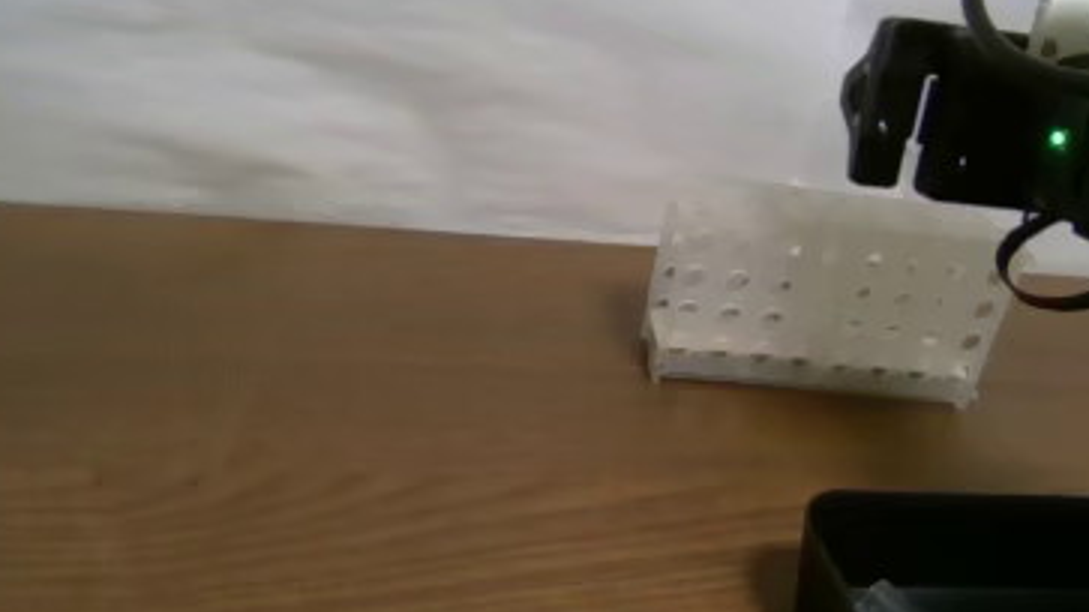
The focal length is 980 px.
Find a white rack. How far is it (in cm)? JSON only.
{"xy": [829, 298], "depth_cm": 49.0}
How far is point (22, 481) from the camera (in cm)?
38.0
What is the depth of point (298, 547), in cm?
36.8
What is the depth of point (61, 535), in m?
0.358
